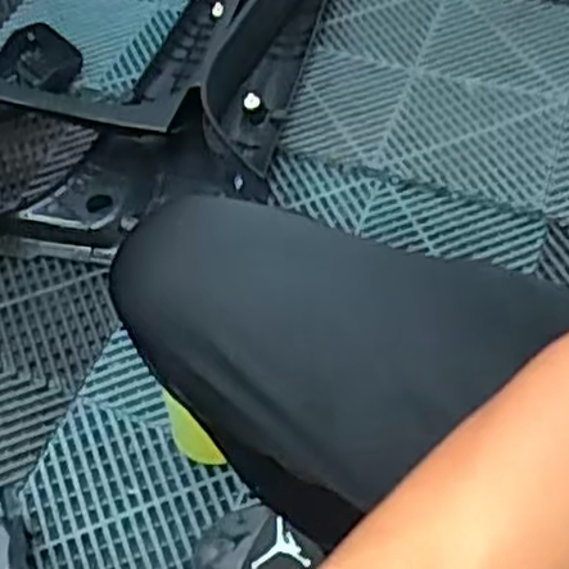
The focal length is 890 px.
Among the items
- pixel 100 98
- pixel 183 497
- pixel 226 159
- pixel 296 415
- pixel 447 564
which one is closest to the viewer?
pixel 447 564

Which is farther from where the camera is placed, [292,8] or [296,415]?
[292,8]

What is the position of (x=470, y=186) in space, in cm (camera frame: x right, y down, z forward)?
(21.9, -11.6, 105.7)

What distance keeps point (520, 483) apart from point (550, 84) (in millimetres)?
968

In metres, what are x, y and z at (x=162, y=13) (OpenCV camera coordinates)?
(-0.172, -0.381, 1.237)

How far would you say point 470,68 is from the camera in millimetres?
1185

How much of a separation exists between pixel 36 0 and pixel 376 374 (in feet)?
3.154

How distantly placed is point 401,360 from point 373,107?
69.2 cm

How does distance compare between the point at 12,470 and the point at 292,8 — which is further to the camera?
the point at 292,8

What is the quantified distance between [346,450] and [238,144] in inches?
25.76

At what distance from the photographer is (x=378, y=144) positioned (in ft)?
3.577

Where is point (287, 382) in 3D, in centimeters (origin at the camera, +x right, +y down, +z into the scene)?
(0.1, 5.3, 48.2)

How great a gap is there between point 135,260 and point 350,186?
60.3 cm

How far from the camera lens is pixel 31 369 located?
3.025ft

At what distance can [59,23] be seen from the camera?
3.871 feet

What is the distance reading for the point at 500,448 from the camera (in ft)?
0.967

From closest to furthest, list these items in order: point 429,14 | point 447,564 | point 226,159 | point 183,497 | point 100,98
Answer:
point 447,564 → point 183,497 → point 226,159 → point 100,98 → point 429,14

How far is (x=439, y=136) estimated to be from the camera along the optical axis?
1106mm

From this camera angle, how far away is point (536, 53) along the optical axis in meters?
1.197

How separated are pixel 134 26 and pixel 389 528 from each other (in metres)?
1.060

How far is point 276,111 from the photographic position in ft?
3.513

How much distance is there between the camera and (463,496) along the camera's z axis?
0.278 metres
